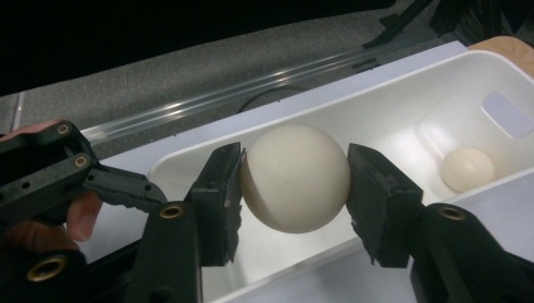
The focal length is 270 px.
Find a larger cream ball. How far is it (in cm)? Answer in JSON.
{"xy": [295, 171], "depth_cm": 9.2}
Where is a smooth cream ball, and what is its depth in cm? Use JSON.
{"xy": [467, 172], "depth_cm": 23.0}
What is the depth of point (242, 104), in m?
1.26
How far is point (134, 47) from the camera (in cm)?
113.0
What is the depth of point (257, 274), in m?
0.23
